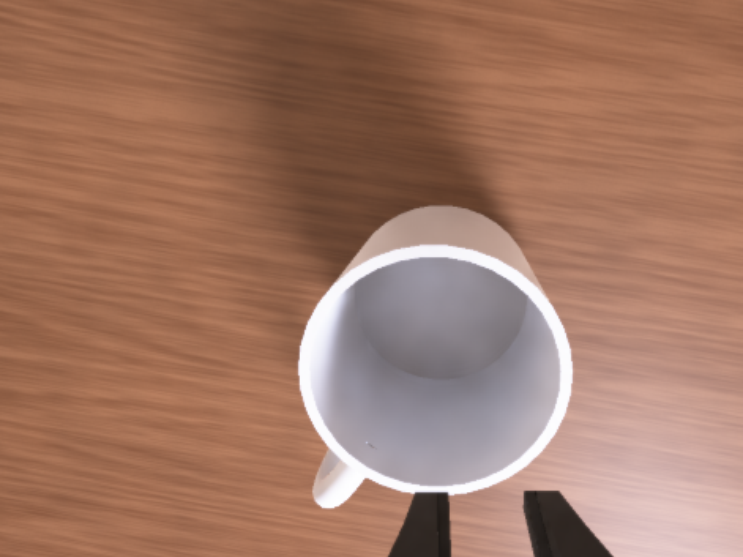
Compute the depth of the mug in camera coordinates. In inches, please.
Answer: 9.1
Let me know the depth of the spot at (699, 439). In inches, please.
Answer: 9.5
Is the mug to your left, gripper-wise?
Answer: yes
